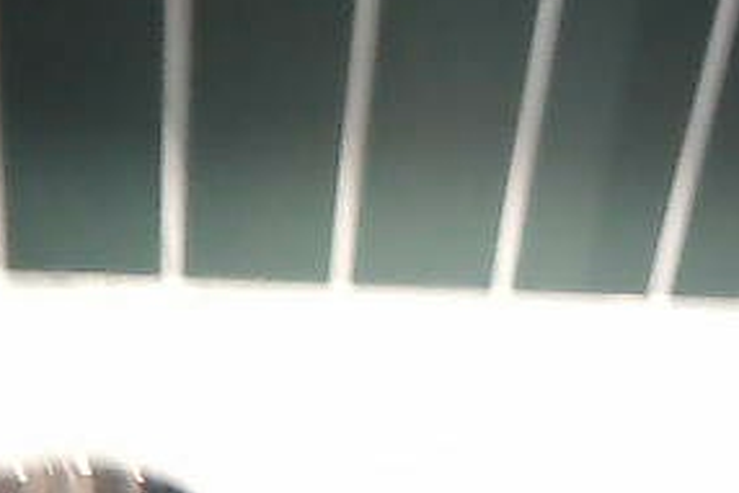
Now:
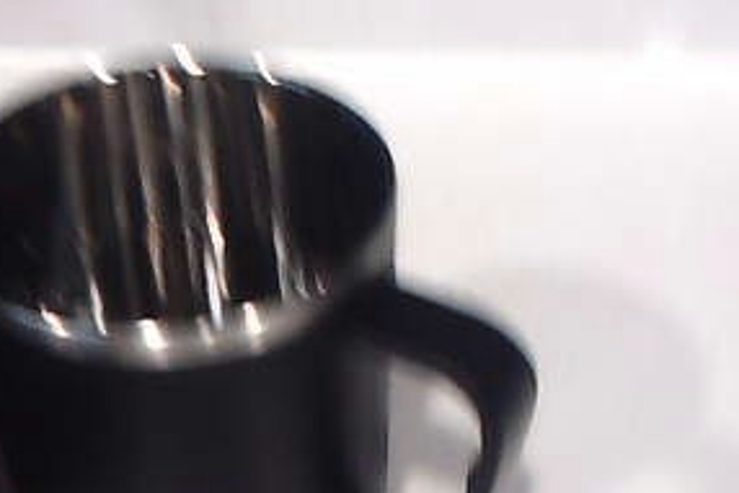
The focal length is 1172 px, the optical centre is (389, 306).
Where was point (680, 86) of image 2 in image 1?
[453, 421]
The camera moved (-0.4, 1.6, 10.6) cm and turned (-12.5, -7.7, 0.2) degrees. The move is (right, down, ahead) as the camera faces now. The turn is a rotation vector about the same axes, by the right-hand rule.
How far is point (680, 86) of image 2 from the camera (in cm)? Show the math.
Same point in image 1: (453, 421)
Lens distortion: small
Without the rotation = (453, 421) rotated by (12.5, 7.7, -0.2) degrees = (614, 163)
Shift in y = 163 - 86 = 77 px
Pixels from centre = 163 - 306 = -143 px
Depth = (focal length * move down - pixels from centre * move ahead) / shift = (1172 * 1.6 - (-143) * 10.6) / 77 = (1875.2 - (-1515.8)) / 77 = 3391 / 77 = 44.0 cm
